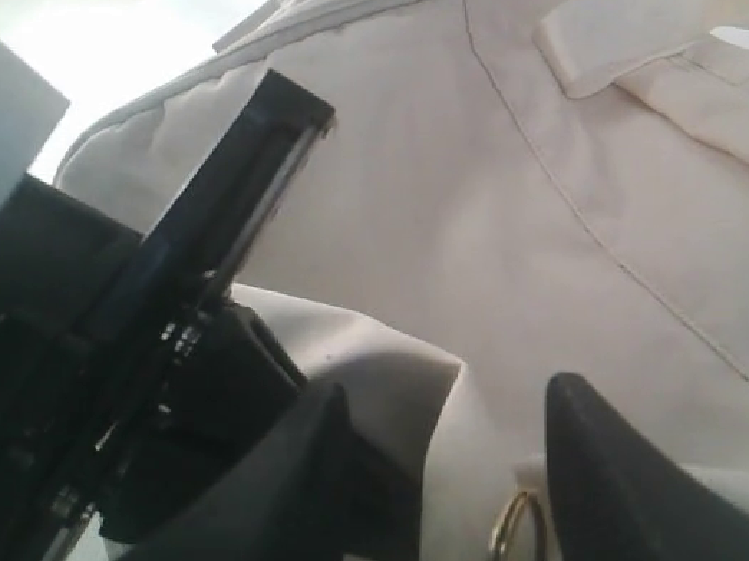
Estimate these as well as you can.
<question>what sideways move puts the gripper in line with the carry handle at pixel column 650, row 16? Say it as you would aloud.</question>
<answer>four inches right</answer>
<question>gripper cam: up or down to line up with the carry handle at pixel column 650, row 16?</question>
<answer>up</answer>
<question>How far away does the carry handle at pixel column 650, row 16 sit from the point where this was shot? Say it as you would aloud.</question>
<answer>thirteen inches</answer>
